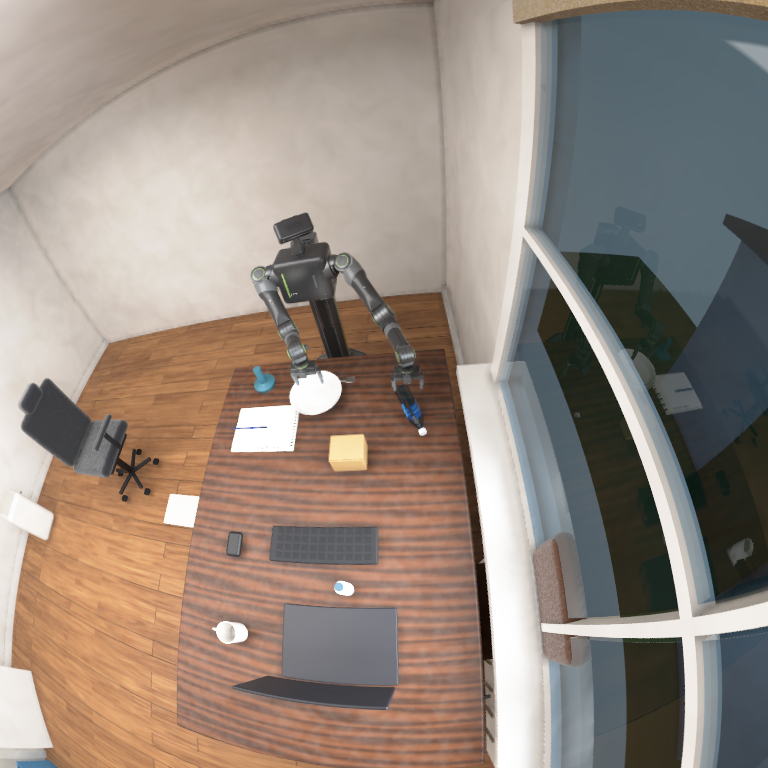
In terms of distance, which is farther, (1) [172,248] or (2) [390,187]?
(1) [172,248]

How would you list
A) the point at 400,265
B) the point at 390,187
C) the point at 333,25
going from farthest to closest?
the point at 400,265 > the point at 390,187 > the point at 333,25

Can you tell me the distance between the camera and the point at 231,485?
4.482ft

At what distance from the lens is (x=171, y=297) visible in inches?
125.39

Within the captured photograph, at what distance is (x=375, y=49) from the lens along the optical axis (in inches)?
59.61

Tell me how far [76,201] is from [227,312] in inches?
88.50

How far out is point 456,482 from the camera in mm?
1281

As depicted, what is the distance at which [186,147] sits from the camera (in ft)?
6.42

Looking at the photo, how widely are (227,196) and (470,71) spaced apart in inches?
86.85

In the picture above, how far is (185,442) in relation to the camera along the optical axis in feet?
8.16

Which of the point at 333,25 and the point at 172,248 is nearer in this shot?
the point at 333,25

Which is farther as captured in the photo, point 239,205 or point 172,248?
point 172,248

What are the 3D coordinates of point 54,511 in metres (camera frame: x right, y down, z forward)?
(-3.399, 1.315, 2.082)

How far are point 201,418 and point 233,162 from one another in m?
2.20

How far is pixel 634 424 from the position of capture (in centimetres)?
45.8

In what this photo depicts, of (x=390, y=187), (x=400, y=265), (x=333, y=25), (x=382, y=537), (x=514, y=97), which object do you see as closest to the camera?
(x=514, y=97)

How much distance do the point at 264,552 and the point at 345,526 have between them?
1.158ft

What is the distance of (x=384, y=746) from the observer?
2.166 ft

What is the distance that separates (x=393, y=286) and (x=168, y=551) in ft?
10.10

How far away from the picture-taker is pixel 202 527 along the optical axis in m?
1.24

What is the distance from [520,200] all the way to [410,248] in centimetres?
218.4

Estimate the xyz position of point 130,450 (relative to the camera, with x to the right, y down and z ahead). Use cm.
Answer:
(-237.8, 62.4, 248.4)

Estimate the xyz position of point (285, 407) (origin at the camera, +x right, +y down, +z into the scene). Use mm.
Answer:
(-483, 115, 1595)
